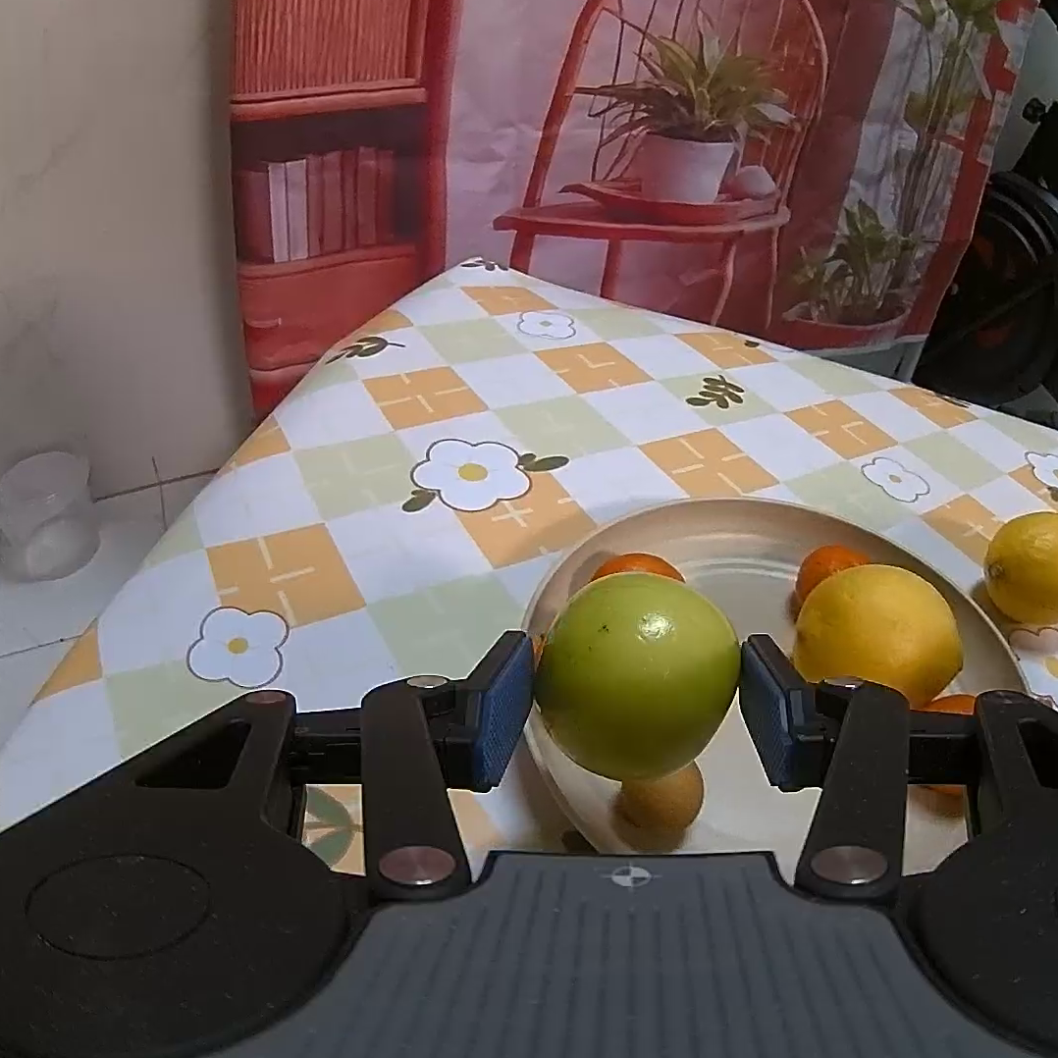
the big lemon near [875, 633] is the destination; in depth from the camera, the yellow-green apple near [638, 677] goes farther
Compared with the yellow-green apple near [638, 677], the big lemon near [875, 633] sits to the right in the photo.
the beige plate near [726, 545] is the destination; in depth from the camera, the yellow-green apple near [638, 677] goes farther
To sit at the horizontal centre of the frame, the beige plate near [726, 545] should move left.
